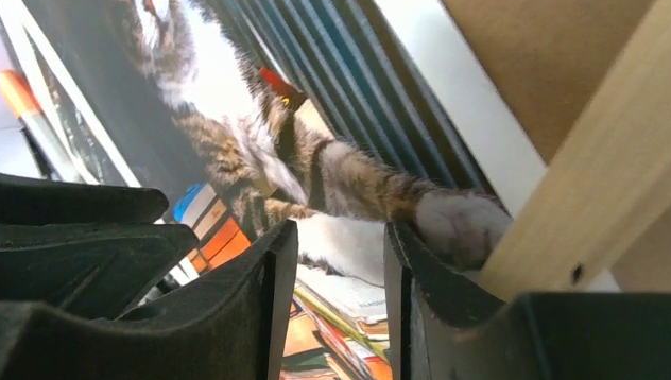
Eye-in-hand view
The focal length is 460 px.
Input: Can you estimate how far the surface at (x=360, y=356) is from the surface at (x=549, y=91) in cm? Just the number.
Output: 15.6
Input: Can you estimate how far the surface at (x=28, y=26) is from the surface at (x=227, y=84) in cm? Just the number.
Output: 26.7
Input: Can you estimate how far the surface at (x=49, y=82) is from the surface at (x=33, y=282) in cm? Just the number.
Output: 27.1
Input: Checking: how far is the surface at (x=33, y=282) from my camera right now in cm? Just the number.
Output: 17.8
